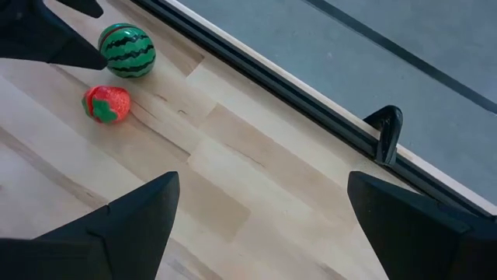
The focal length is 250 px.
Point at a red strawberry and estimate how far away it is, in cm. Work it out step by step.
Location: (106, 101)
Edges: (106, 86), (106, 123)
Span in pixels = 123 - 86 = 37 px
Real span ≈ 4.1 cm
Distance = focal length * real span / span in pixels = 250 * 4.1 / 37 = 27.7 cm
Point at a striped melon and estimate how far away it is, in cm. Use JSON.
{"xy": [126, 49], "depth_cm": 28.3}
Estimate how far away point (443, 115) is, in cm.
139.0
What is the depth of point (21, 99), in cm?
30.3
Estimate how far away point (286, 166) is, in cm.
31.4
